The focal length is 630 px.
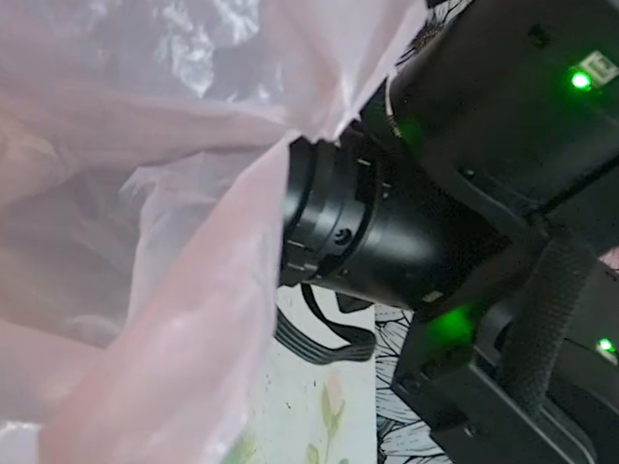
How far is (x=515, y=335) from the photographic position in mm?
210

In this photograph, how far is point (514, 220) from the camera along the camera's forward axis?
7.99 inches

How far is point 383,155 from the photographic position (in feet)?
0.694

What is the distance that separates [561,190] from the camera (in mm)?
198

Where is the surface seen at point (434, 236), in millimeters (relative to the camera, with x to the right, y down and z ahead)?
(36, 0, 227)

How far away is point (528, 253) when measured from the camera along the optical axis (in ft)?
0.691

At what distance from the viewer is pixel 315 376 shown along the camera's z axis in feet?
2.201

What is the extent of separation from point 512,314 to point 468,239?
0.030 m

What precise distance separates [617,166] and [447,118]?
40 millimetres

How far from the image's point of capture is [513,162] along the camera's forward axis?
0.624ft

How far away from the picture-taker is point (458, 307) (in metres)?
0.223

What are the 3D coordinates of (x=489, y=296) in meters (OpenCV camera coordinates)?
(0.049, 0.017, 0.218)

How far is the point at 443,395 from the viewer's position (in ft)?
0.716

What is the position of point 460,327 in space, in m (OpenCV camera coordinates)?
(0.042, 0.026, 0.218)
